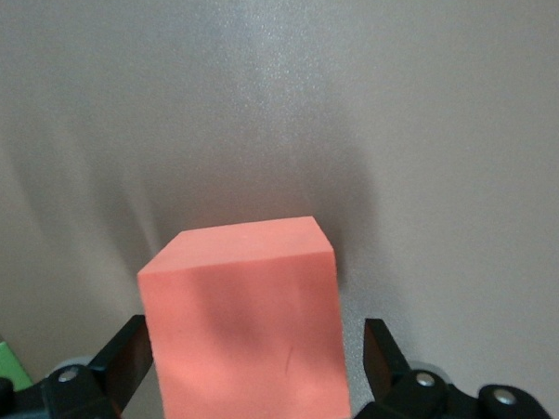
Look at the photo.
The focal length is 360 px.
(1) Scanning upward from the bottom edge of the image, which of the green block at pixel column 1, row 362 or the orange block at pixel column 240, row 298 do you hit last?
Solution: the orange block
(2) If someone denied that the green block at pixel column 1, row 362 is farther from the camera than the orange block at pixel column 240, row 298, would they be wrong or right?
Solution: wrong
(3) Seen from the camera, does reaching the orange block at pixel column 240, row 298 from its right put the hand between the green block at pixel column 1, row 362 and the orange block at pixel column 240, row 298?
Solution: no
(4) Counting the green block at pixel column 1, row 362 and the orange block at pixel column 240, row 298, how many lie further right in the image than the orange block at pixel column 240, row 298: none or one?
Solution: none
